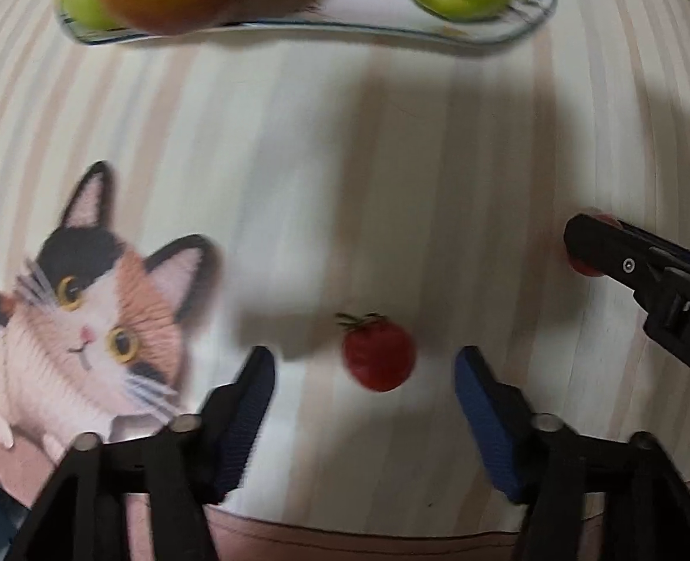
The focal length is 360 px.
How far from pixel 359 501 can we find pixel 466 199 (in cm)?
13.5

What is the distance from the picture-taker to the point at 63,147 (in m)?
0.128

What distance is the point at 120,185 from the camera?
0.426 ft

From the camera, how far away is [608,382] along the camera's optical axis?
14.0 cm

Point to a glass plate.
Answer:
(527,27)

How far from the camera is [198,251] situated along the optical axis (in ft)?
0.432

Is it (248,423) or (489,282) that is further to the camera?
(489,282)

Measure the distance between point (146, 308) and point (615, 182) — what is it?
0.224 meters

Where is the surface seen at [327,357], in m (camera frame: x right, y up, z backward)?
(-0.007, -0.029, -0.134)

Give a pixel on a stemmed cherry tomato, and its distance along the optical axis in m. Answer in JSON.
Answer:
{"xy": [378, 353], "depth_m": 0.121}

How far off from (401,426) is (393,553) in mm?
73

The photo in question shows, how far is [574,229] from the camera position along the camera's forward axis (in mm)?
114

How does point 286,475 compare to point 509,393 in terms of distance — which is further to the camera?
point 286,475

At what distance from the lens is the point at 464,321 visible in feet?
0.446

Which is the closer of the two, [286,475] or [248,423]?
[248,423]

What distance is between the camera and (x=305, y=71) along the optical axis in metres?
0.132

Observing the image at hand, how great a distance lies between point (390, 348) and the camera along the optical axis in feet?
0.400

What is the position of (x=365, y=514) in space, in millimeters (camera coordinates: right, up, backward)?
(8, -104, -136)
